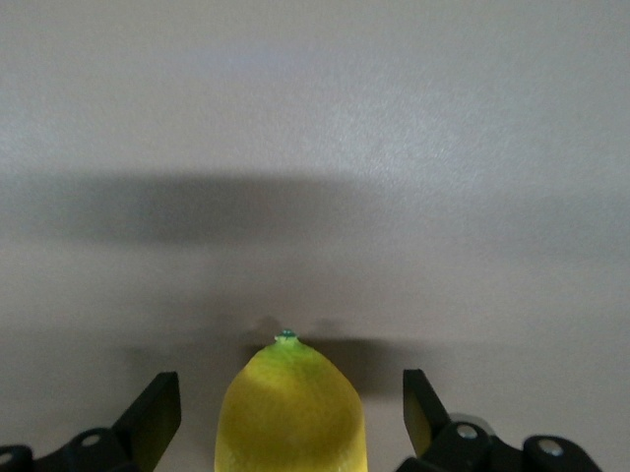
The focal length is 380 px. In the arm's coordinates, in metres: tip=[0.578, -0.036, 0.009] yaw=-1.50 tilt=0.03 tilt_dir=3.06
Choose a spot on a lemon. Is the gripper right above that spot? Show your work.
Lemon: pixel (289, 417)
Spot straight below the gripper: (292, 376)
Error right in the image ≈ 0.001 m
Error up in the image ≈ 0.004 m
Image right, in the arm's axes = (cos(yaw), sin(yaw)) = (cos(-1.50), sin(-1.50)) = (0.071, -0.997)
Image up, in the arm's axes = (-sin(yaw), cos(yaw)) = (0.997, 0.071)
Move = error right × image right + error up × image up = 0.001 × (0.071, -0.997) + 0.004 × (0.997, 0.071) = (0.004, -0.001) m
New position = tip + move = (0.578, -0.036) + (0.004, -0.001) = (0.582, -0.037) m
Distance to move = √(0.004² + (-0.001)²) = 0.004 m
Lined up (within 0.02 m)? 0.004 < 0.02, so yes
